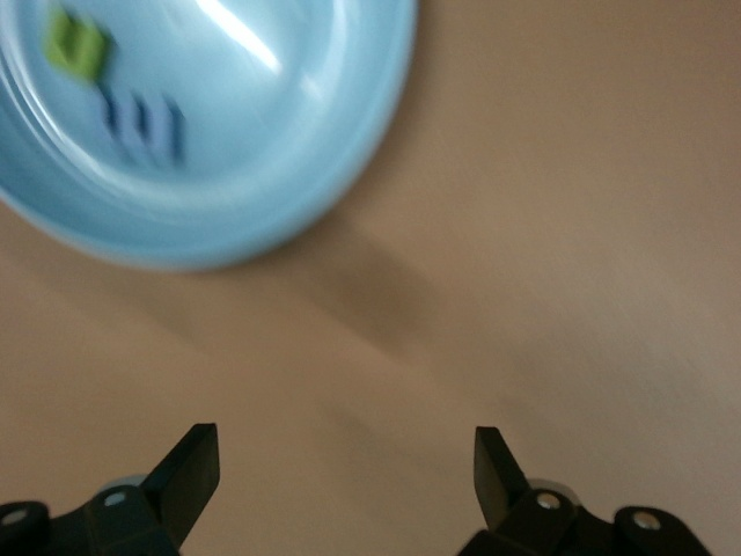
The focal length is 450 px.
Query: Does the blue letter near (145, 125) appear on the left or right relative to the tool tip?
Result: Left, judging by the image.
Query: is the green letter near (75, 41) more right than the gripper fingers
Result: No
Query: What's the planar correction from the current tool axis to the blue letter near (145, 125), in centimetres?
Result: Shift 8.8 centimetres to the left and 12.7 centimetres up.
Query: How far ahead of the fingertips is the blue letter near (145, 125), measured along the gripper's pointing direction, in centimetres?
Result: About 3.9 centimetres.
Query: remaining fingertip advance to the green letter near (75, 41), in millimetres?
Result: It's 34 millimetres.
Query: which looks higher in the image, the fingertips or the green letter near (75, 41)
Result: In the image, the green letter near (75, 41) appears higher than the fingertips.
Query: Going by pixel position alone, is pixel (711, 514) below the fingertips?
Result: Yes.
